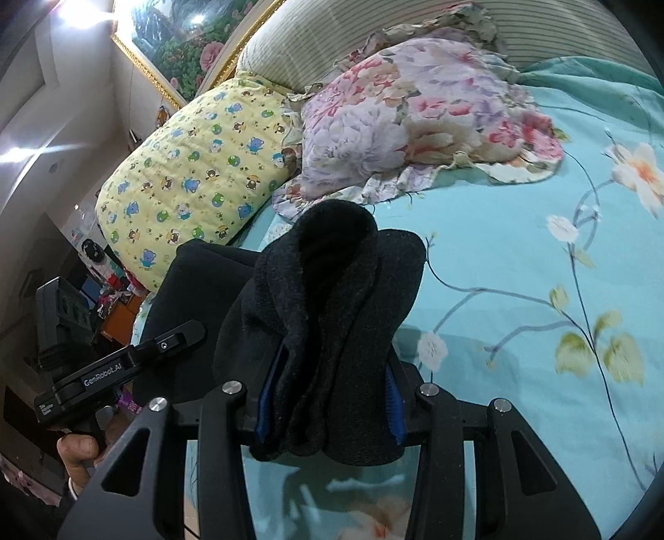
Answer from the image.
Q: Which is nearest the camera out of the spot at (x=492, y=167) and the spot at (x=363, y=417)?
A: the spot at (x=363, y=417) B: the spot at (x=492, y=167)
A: A
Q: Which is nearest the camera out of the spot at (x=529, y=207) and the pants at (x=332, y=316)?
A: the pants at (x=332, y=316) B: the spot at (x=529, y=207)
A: A
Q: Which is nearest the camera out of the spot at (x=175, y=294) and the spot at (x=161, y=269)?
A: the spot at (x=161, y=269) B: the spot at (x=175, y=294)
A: B
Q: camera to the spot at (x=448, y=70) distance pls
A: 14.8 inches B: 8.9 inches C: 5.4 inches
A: B
